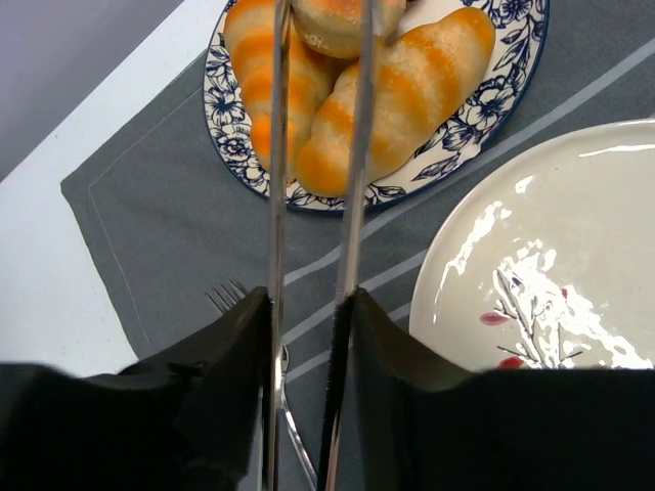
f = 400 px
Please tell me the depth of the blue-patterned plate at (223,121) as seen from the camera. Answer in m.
Judging by eye, the blue-patterned plate at (223,121) is 0.274 m from the camera.
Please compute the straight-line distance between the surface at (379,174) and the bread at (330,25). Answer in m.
The 3D distance between the surface at (379,174) and the bread at (330,25) comes to 0.077 m.
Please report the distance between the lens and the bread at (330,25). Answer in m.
From where the picture was taken, the bread at (330,25) is about 0.186 m away.
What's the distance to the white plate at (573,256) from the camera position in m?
Judging by eye, the white plate at (573,256) is 0.190 m from the camera.
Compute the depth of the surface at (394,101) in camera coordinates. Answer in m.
The camera is separated from the surface at (394,101) by 0.203 m.
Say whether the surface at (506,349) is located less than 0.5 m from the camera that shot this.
Yes
